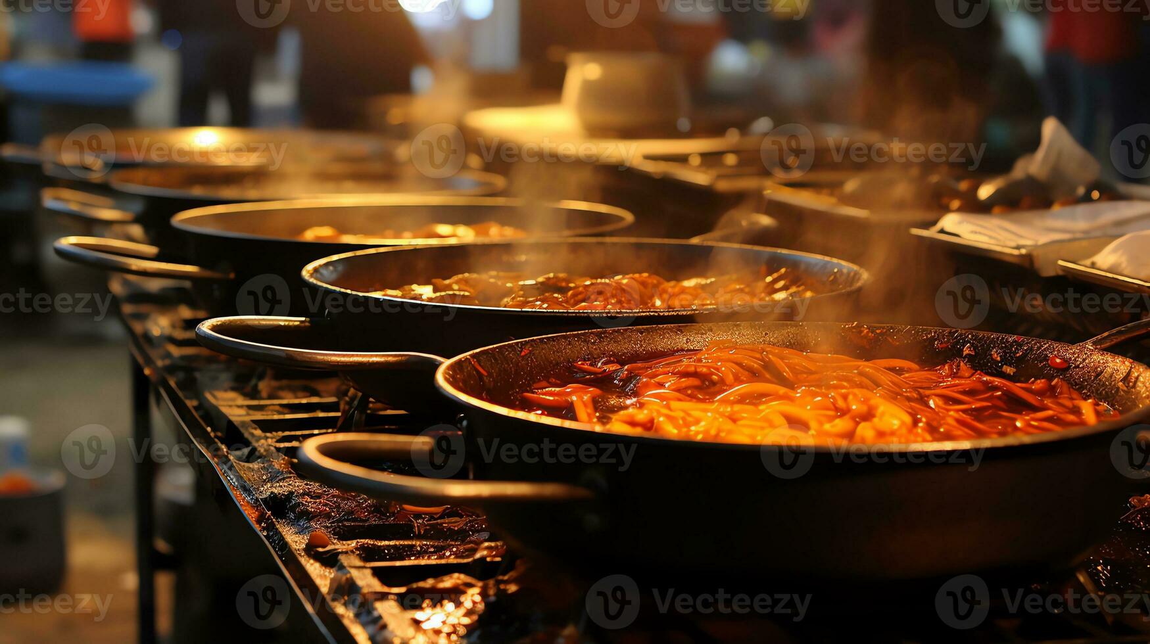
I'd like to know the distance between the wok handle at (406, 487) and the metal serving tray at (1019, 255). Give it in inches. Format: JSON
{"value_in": 24.5}
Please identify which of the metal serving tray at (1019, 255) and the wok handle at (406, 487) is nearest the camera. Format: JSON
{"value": "wok handle"}
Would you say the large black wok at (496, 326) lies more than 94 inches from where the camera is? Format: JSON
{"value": false}
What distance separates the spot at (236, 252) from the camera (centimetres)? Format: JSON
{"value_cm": 136.9}
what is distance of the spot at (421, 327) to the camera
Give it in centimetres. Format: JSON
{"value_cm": 112.3}
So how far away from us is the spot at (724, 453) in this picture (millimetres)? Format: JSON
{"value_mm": 841}
